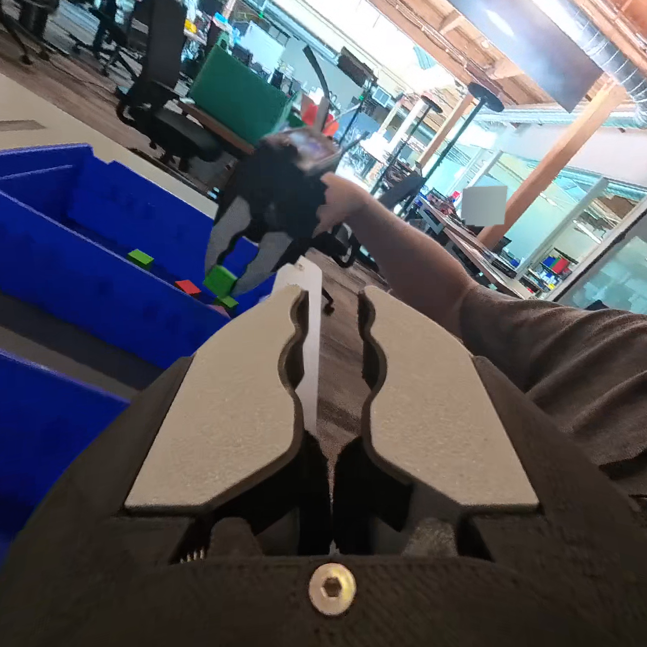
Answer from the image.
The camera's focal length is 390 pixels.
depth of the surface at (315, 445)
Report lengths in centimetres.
It's 34.1 cm away.
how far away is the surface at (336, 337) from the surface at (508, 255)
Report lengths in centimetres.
That's roughly 349.4 cm.
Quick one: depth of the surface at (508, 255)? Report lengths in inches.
The camera is 192.9 in from the surface at (508, 255).
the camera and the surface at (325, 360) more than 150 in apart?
no
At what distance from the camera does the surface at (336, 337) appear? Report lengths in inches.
Maybe 95.4 in.
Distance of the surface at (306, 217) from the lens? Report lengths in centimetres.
It's 38.6 cm away.
